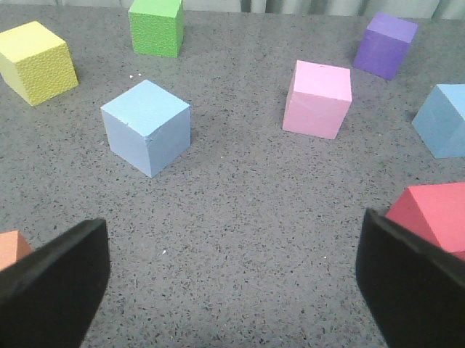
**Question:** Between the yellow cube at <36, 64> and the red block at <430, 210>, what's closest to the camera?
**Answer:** red block

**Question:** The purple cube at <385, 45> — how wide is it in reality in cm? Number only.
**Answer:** 5.9

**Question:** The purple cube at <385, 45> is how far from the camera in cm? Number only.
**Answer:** 48.0

